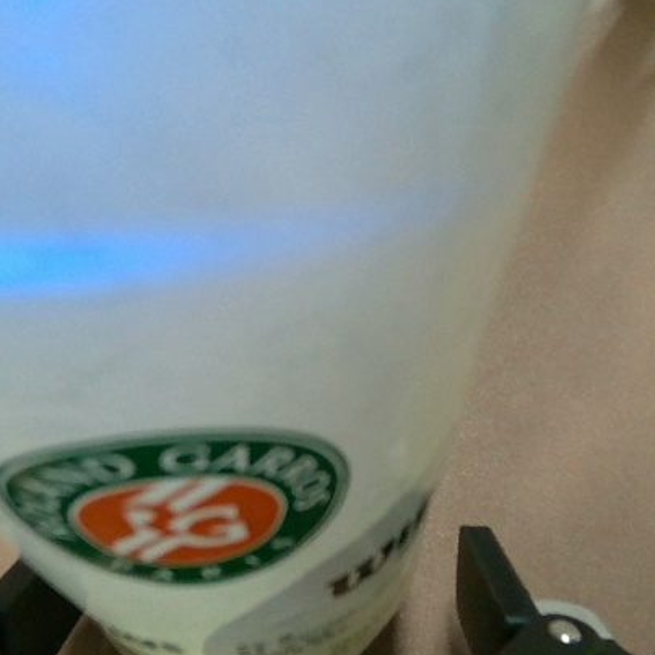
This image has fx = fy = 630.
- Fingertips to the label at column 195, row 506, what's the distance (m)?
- roughly 0.104m
